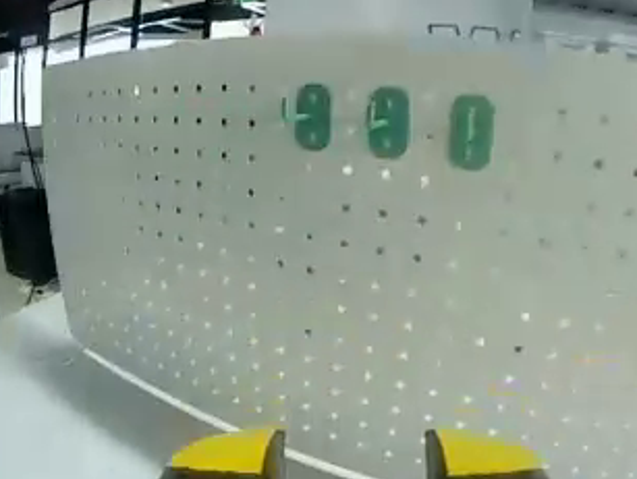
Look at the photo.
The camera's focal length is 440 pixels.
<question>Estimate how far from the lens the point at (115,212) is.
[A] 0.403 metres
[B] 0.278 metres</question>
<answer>A</answer>
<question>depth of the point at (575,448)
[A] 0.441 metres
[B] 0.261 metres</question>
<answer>B</answer>
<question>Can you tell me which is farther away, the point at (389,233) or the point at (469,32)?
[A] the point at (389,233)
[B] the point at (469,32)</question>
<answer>B</answer>
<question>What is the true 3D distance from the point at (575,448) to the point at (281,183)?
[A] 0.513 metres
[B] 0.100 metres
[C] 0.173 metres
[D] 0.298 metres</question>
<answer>D</answer>
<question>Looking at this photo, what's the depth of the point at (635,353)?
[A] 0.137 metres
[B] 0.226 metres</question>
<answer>B</answer>
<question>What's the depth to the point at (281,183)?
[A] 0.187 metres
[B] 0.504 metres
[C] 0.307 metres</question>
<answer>C</answer>
